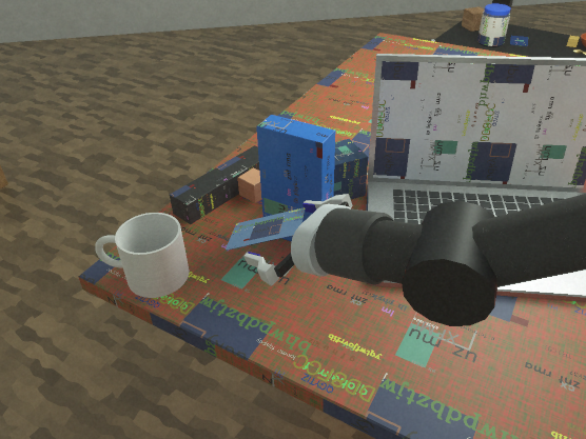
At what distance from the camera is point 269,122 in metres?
0.686

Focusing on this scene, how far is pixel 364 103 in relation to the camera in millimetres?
1118

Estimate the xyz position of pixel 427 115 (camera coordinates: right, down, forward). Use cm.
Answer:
(20.6, -16.0, 79.7)

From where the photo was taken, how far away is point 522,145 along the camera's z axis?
31.66 inches

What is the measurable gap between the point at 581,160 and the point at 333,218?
1.730 ft

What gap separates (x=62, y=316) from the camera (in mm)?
1699

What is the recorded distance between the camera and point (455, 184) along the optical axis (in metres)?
0.855

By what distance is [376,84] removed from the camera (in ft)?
2.563

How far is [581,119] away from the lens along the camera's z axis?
771 millimetres

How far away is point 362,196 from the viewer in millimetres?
858

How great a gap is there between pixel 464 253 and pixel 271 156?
0.368 meters

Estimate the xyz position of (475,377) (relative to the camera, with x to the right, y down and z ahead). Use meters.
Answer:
(0.204, 0.175, 0.593)

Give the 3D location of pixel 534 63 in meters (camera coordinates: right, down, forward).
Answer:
(0.343, -0.222, 0.736)

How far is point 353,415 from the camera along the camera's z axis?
0.567m
